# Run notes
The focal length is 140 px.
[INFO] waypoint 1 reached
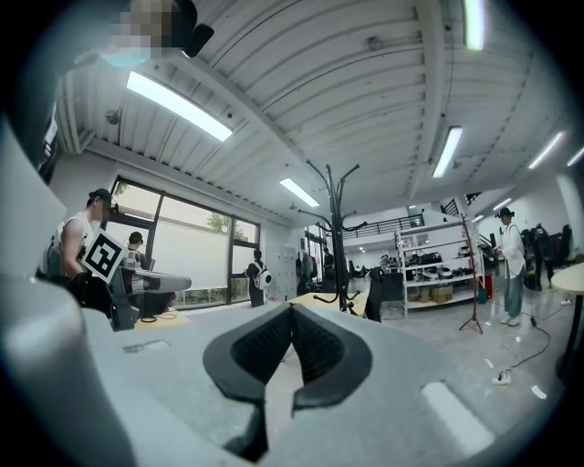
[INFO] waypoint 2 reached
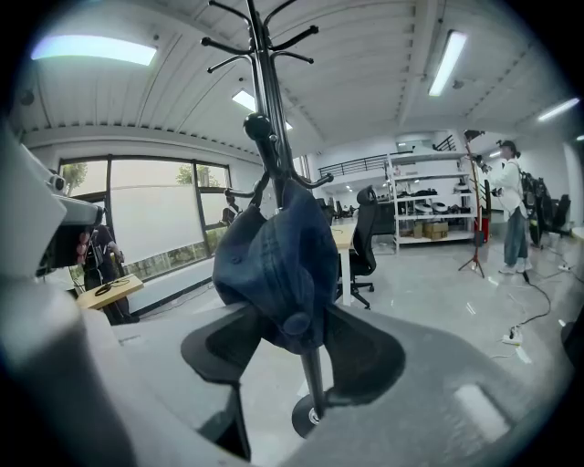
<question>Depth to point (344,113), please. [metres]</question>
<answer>2.12 m.</answer>
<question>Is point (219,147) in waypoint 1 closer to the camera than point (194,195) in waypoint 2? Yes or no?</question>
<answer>Yes.</answer>
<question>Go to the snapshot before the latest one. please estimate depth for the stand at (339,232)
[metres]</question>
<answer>0.60 m.</answer>
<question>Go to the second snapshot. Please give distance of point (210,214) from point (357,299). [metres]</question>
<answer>3.15 m.</answer>
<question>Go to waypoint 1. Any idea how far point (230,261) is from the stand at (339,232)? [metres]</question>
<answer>3.08 m.</answer>
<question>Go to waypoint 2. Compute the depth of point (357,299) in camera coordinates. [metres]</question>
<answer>1.30 m.</answer>
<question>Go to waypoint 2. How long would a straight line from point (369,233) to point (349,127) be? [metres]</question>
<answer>3.05 m.</answer>
